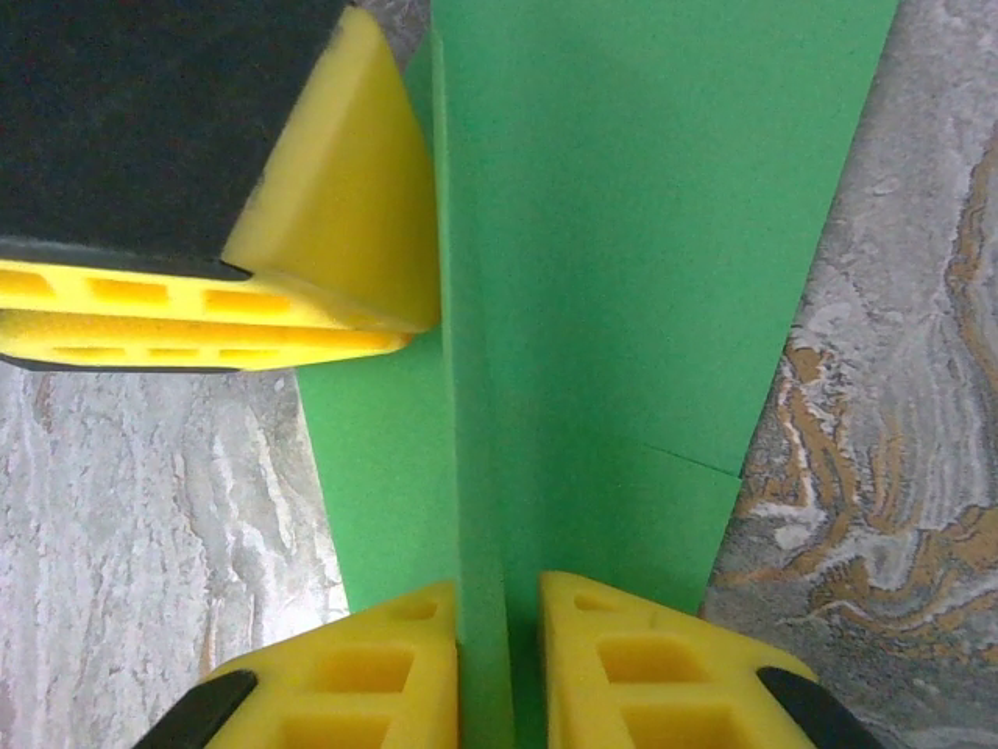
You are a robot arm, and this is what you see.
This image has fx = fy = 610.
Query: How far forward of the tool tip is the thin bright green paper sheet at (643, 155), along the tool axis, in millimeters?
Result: Roughly 51 mm.
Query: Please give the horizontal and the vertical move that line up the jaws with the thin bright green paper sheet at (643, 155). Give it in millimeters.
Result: Right 26 mm / up 61 mm.
